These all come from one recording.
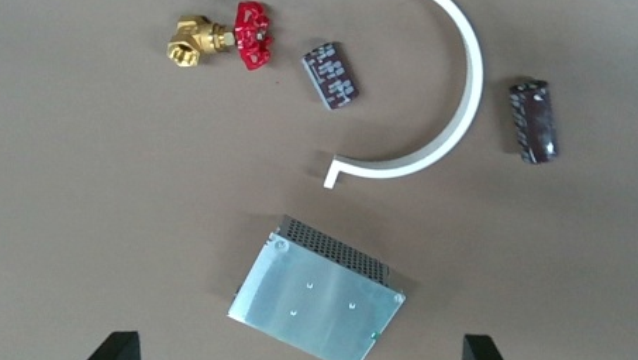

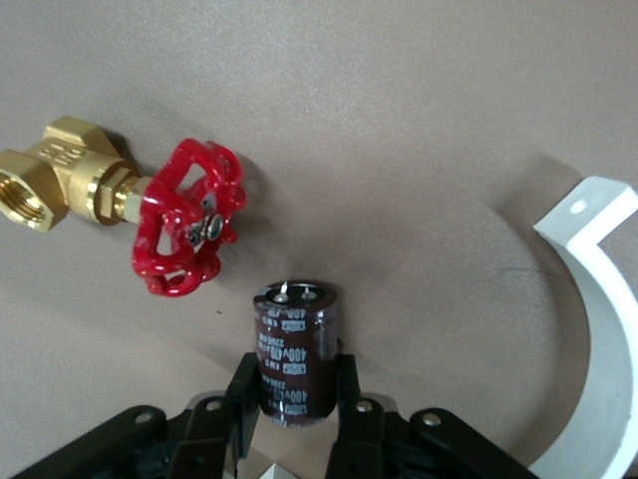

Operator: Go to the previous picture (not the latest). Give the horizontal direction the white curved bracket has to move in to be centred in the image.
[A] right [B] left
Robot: [B]
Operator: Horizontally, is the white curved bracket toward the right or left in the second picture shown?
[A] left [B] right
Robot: [B]
